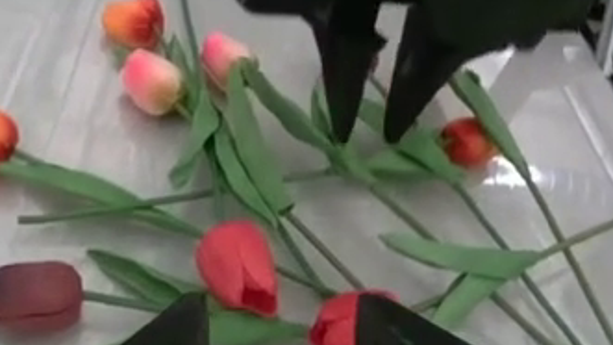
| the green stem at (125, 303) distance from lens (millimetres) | 287 |
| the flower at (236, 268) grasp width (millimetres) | 33 |
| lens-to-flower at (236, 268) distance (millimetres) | 277 |
